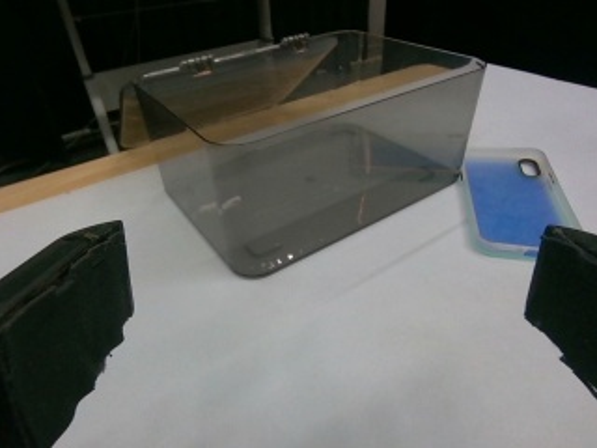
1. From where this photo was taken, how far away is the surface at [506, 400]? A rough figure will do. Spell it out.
Twenty centimetres
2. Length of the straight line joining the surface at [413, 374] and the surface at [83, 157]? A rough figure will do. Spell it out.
One hundred eighty-nine centimetres
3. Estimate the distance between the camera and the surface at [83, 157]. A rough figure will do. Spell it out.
One hundred seventy-seven centimetres
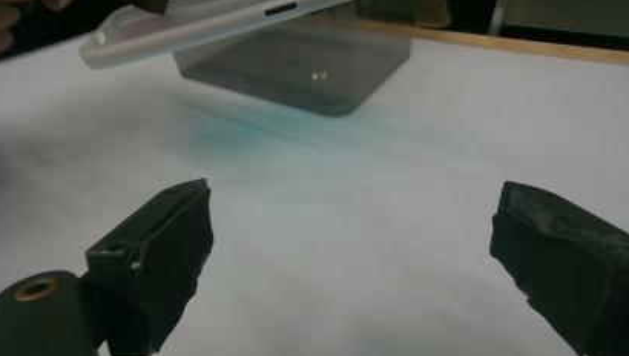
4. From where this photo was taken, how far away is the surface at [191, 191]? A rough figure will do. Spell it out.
Eight centimetres
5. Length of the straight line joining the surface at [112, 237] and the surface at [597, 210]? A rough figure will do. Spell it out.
Twenty-four centimetres
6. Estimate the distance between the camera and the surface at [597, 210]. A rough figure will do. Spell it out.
Nineteen centimetres
